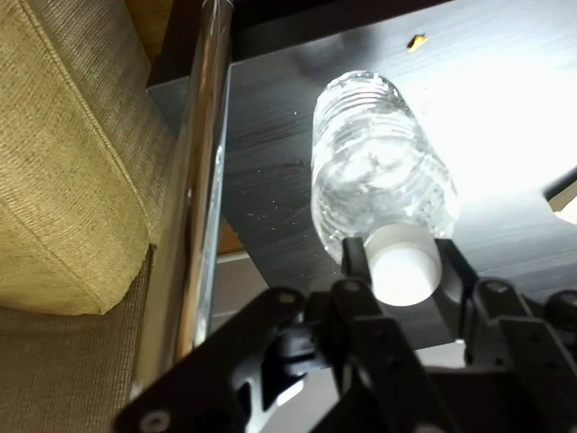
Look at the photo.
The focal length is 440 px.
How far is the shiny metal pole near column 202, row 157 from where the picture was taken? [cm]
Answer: 22.6
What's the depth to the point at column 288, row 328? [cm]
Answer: 11.2
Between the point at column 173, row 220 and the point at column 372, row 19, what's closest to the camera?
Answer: point at column 173, row 220
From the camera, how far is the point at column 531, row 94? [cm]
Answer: 34.6
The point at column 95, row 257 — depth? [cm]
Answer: 49.1
